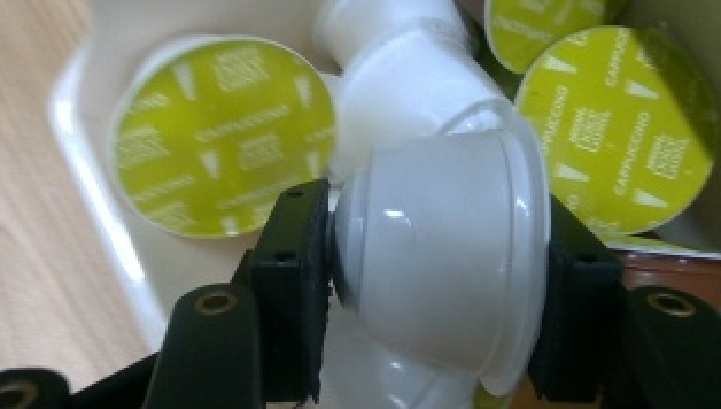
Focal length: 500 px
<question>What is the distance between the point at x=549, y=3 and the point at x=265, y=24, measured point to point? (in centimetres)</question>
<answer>roughly 7.4 cm</answer>
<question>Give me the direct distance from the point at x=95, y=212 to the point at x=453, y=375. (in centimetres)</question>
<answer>roughly 12.7 cm</answer>
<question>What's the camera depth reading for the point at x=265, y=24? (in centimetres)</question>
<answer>roughly 13.6 cm</answer>
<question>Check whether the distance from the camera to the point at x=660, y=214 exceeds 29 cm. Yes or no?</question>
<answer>no</answer>
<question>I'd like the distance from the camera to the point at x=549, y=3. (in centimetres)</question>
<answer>roughly 12.2 cm</answer>
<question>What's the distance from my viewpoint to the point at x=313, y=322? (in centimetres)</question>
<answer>roughly 8.0 cm</answer>
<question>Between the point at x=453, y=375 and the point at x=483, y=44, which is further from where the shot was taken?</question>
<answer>the point at x=483, y=44</answer>
